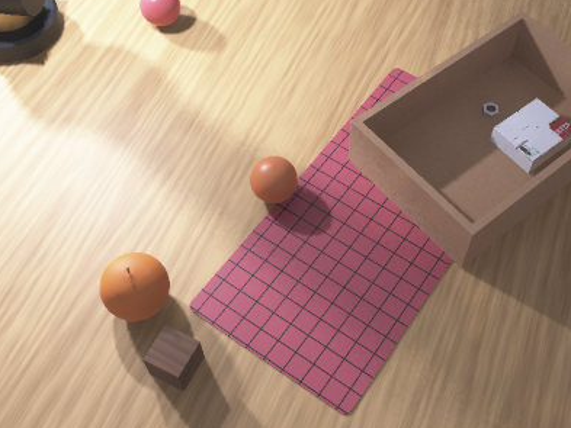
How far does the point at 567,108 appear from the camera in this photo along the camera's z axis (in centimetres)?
98.0

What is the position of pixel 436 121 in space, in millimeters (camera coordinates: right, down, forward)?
(197, -121, 974)

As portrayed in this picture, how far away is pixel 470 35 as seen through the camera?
41.75 inches

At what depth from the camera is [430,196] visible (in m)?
0.828

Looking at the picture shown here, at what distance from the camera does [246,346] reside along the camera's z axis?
82.2 cm

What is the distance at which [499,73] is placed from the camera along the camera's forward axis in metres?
1.015

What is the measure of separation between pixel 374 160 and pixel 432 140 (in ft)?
0.361

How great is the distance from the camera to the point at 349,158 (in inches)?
37.26

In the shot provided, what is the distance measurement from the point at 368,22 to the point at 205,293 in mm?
476

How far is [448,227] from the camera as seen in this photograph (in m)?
0.834

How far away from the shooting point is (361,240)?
2.909 feet

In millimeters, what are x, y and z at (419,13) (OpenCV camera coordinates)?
(196, -293, 1086)

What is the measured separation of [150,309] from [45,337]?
0.124 metres

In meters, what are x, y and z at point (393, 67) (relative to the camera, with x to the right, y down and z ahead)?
(0.149, -0.202, 1.031)

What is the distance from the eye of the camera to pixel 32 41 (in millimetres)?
1033

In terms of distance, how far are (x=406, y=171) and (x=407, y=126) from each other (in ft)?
0.468
